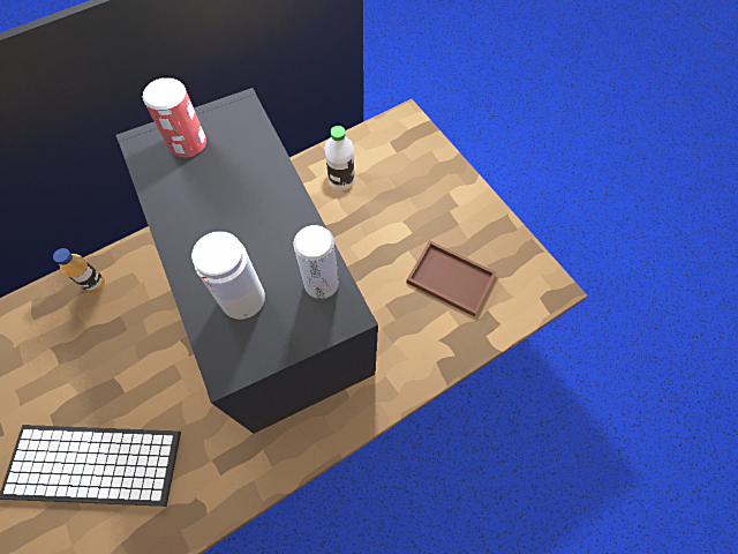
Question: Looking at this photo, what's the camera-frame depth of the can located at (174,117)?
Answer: 790 millimeters

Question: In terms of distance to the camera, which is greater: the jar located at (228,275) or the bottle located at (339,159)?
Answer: the bottle

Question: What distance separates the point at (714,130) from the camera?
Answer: 2135 millimeters

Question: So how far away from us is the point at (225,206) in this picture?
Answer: 836 millimeters

